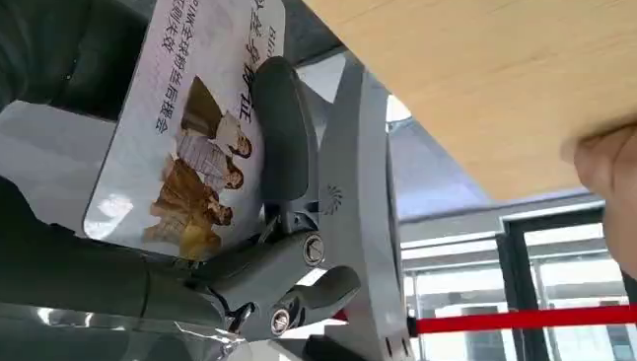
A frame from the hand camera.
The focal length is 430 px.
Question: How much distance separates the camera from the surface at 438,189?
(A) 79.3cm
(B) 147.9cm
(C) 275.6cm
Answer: C

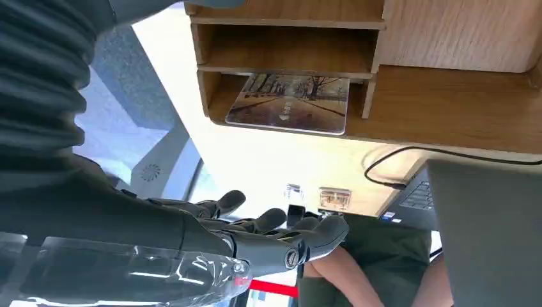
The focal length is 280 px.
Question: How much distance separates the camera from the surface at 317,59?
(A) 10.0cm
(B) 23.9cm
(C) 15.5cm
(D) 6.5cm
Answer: C

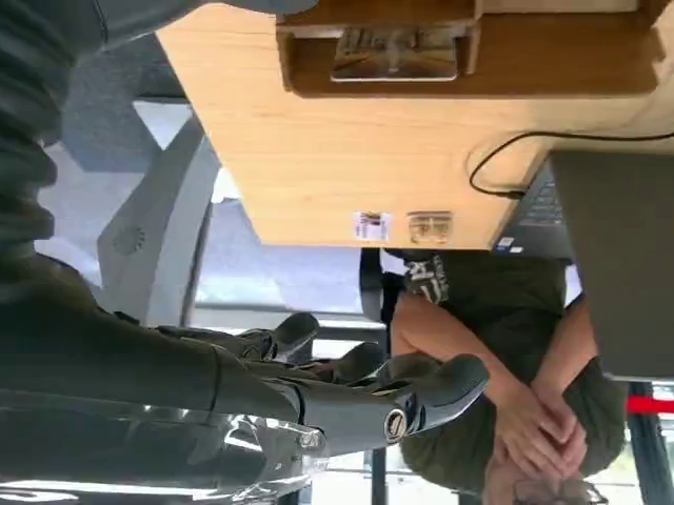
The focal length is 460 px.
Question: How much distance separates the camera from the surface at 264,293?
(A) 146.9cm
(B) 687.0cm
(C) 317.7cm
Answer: C

